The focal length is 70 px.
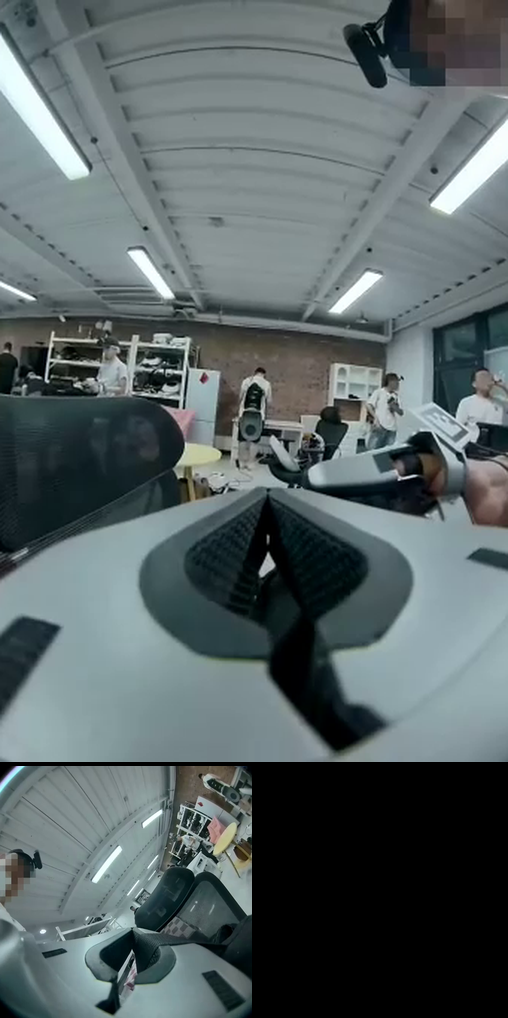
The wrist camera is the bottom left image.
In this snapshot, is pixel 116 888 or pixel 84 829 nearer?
pixel 84 829

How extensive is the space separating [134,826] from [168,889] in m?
2.79

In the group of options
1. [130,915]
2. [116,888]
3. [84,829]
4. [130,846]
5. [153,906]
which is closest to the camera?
[153,906]

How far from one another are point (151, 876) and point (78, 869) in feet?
12.63

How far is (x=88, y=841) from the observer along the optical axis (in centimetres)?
145.1

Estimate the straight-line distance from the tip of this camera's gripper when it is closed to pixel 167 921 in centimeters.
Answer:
29.1

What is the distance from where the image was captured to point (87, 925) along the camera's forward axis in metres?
1.65

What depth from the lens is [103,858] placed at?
2.11 meters

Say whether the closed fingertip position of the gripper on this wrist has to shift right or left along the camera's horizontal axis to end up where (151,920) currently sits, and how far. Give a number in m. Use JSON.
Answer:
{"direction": "right", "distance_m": 0.120}

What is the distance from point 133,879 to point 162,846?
293.7 centimetres

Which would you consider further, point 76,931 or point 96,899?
point 96,899

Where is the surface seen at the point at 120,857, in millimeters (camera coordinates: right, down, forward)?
(-226, -1291, 2668)

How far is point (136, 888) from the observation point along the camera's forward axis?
4474 millimetres

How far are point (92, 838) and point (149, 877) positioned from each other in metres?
3.69

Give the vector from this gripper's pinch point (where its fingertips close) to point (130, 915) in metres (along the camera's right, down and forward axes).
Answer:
(0.269, 1.361, 4.262)

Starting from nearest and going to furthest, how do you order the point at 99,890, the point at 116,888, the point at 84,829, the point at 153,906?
the point at 153,906
the point at 84,829
the point at 99,890
the point at 116,888

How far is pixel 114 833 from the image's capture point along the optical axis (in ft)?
5.27

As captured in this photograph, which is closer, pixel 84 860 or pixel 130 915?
pixel 84 860

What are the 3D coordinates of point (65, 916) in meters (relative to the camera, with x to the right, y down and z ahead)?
(-1.934, 0.786, 1.986)

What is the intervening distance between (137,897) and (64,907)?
11.717 ft

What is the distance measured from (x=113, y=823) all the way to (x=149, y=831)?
2097mm

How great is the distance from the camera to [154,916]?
1.085 feet

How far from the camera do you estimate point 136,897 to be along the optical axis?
4.41m

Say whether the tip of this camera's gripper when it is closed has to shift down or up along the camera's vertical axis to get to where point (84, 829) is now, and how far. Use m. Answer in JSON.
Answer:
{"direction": "up", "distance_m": 1.339}

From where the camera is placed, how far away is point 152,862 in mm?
4000

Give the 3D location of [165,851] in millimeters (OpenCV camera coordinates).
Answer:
(2600, -2692, 4191)

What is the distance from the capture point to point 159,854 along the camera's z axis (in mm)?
4156
